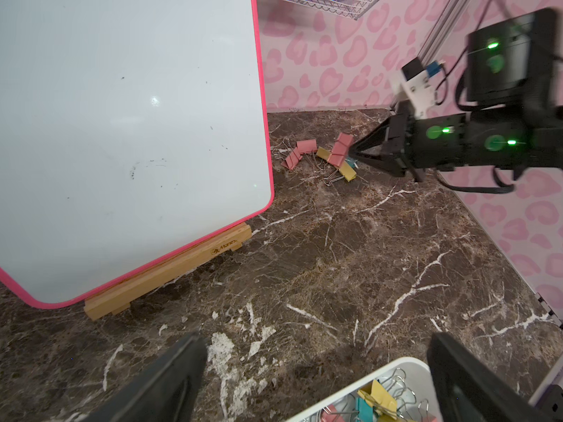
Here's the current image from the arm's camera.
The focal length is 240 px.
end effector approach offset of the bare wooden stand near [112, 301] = 12.3cm
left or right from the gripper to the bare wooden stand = left
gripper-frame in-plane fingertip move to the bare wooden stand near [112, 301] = left: 22.0cm and down: 10.8cm
